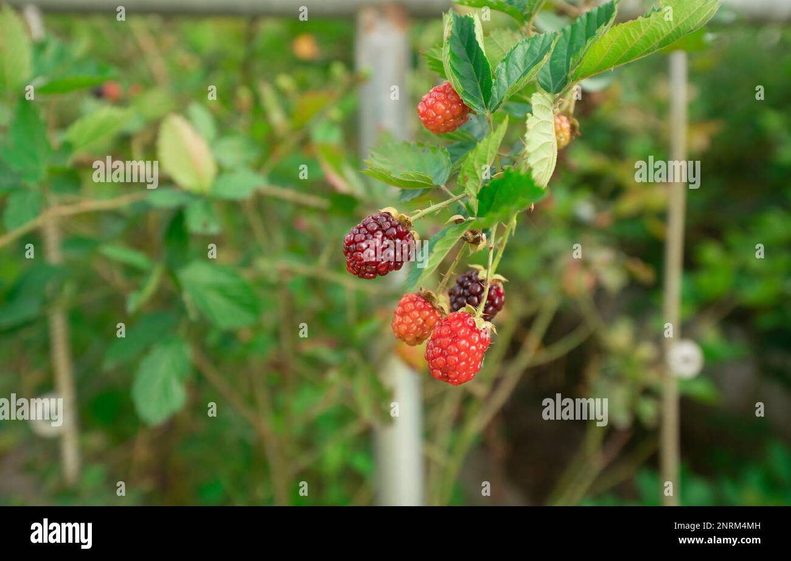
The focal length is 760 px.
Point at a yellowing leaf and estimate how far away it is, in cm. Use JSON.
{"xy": [185, 155], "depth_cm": 40.2}
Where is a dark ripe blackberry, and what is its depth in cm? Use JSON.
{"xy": [377, 246], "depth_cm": 24.3}
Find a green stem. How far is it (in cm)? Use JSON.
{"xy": [488, 273], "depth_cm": 22.7}
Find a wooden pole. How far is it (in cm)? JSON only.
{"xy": [672, 279], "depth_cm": 65.1}
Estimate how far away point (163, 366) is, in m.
0.434
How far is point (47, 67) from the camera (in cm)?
39.0
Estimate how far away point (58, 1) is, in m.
0.414
